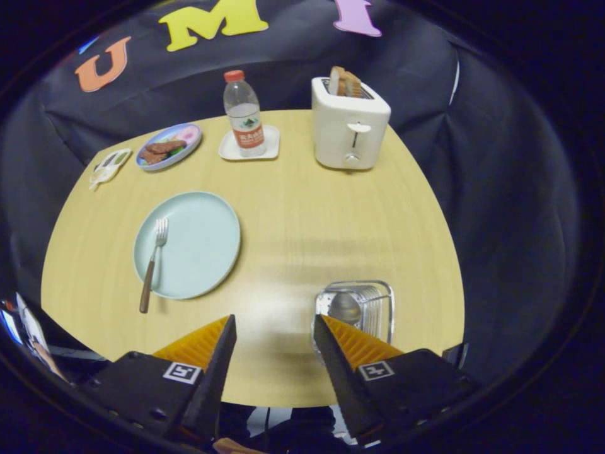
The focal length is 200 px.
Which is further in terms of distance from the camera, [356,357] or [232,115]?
[232,115]

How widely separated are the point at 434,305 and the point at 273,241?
0.300 metres

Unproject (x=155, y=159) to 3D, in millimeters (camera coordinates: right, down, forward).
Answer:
(-364, -201, 387)

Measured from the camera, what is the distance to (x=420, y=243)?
0.323 meters

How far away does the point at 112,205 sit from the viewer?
35.0cm

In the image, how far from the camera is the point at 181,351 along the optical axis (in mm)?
73

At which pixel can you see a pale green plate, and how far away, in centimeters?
(201, 243), 30.8 centimeters

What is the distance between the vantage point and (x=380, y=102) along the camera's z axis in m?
0.270

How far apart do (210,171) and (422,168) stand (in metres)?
0.946

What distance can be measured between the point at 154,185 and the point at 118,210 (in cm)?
12.8

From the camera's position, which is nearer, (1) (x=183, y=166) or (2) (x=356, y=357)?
(2) (x=356, y=357)

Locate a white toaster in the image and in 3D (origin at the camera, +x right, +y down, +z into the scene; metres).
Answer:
(349, 126), at (0.081, -0.185, 0.285)

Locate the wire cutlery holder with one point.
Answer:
(362, 306)

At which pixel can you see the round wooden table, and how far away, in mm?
(308, 214), 349 mm

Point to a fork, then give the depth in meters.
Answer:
(153, 263), 0.258 meters

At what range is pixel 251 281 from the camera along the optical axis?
283 millimetres

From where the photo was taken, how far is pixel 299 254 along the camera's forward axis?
310 mm

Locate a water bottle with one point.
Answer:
(244, 113)

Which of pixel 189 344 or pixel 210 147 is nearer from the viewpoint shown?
pixel 189 344

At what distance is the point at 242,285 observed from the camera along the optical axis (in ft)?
0.913

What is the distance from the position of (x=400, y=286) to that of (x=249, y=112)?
1.388ft

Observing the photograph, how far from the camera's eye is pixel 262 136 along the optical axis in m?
0.384

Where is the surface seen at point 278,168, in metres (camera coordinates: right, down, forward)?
(-0.047, -0.139, 0.405)
